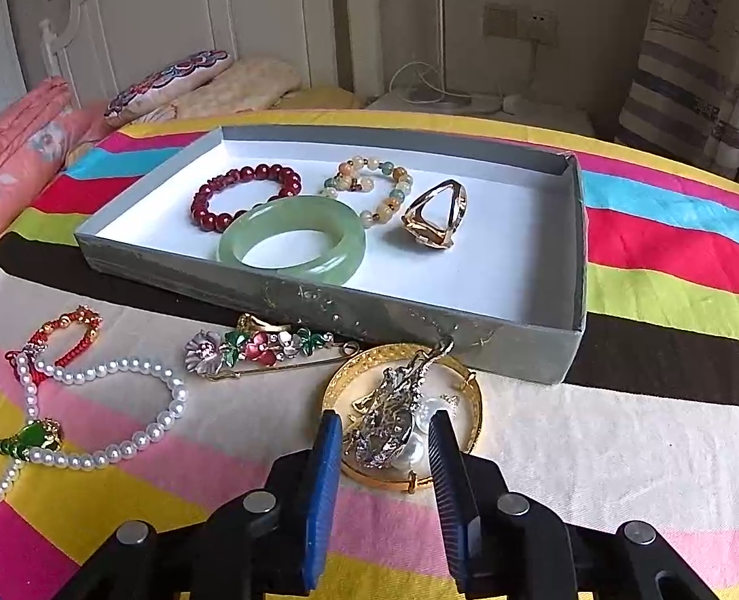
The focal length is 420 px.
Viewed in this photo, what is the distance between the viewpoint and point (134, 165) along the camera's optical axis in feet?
1.264

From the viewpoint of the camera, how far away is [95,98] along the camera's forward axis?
132.1 cm

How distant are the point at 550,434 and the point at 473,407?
32 millimetres

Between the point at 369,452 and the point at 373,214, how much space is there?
15.9 cm

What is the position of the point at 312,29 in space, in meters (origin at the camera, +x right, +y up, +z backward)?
(-0.158, 0.728, -0.947)

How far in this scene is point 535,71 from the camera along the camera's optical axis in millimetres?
865

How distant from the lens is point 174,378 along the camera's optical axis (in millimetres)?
167

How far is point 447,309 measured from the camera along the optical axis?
0.147m

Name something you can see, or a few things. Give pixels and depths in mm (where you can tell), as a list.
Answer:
- gold ring [438, 212]
- red-gold bracelet [63, 334]
- silver pearl brooch [390, 415]: 139 mm
- pearl necklace [108, 402]
- dark red bead bracelet [244, 196]
- striped cloth [685, 449]: 124 mm

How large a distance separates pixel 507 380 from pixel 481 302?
4.4 centimetres

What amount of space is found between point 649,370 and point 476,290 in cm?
9.2

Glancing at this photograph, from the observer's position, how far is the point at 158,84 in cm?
81.8

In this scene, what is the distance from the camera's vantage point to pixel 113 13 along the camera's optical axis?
1025 mm

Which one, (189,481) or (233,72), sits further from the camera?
(233,72)

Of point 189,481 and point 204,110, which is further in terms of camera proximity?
point 204,110

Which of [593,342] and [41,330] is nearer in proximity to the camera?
[593,342]

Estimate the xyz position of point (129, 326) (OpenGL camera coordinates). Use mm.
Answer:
(-130, -13, -200)

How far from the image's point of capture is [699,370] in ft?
0.493
